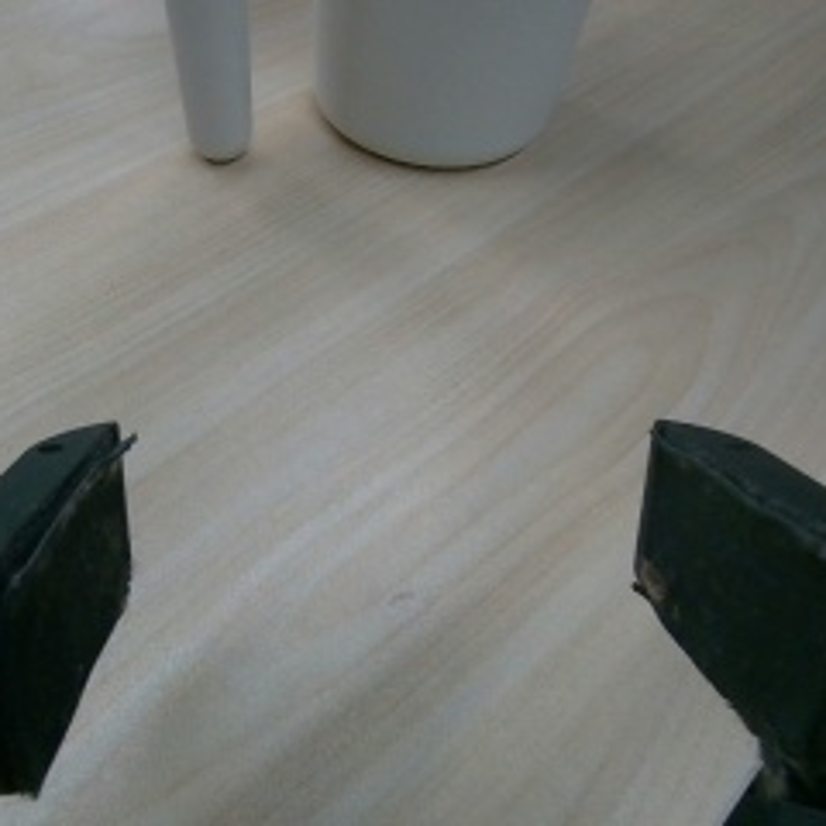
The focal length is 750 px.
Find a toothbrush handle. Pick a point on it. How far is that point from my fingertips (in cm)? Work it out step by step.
Where the fingertips would meet: pixel (391, 462), depth ~ 11.4 cm
Toothbrush handle: pixel (218, 94), depth ~ 18.4 cm
Forward = object depth - fingertip depth = 18.4 - 11.4 = 7.0 cm
Right of the fingertips ~ -3.6 cm
Down from the fingertips ~ -8.6 cm
Straight-line distance = sqrt(forward**2 + right**2 + down**2) = sqrt(7.0**2 + (-3.6)**2 + (-8.6)**2) = 11.7 cm
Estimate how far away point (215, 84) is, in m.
0.181
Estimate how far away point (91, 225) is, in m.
0.188
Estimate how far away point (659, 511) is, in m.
0.092
